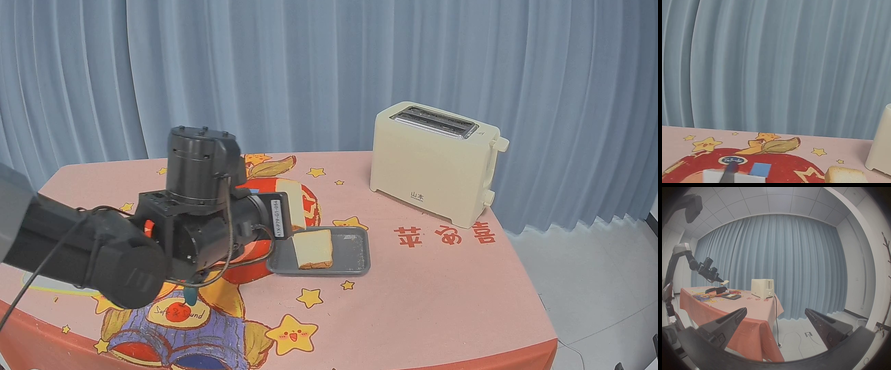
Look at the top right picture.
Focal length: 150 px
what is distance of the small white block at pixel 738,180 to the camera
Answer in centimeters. 23.3cm
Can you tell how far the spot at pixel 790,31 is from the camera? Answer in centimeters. 89.0cm
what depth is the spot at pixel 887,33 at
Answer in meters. 0.812m
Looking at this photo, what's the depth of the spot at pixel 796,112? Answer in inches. 37.6in
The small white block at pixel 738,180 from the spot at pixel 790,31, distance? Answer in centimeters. 83.6cm
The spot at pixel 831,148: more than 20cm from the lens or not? yep
